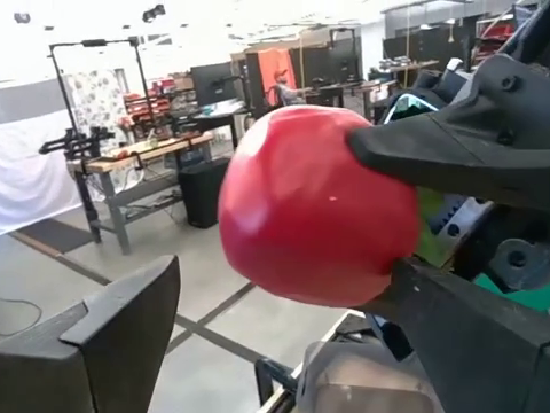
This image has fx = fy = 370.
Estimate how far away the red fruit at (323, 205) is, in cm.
10.7
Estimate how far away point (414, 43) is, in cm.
480.4
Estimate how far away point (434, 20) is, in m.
4.611
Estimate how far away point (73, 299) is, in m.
2.783
